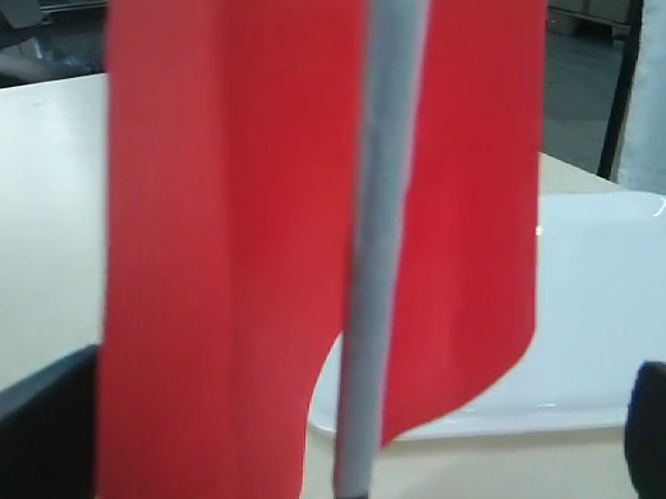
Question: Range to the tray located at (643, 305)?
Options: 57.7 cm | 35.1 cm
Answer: 35.1 cm

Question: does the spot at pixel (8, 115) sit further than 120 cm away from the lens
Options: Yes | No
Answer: No

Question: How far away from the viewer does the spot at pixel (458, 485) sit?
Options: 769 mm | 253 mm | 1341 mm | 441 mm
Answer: 253 mm

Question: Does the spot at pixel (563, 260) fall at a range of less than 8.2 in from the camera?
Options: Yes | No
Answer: No

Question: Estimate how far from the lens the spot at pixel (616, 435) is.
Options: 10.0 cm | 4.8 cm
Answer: 10.0 cm

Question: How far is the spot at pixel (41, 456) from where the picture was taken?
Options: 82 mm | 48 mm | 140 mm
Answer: 82 mm

